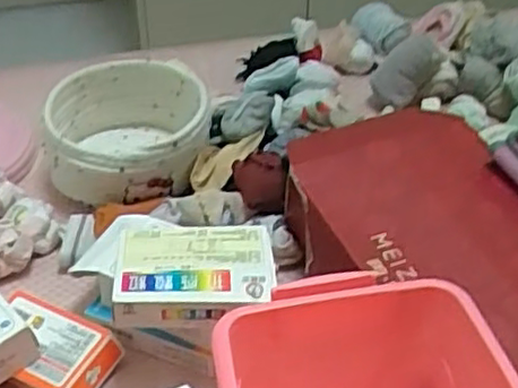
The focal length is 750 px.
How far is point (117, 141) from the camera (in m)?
0.86
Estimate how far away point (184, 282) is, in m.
0.66
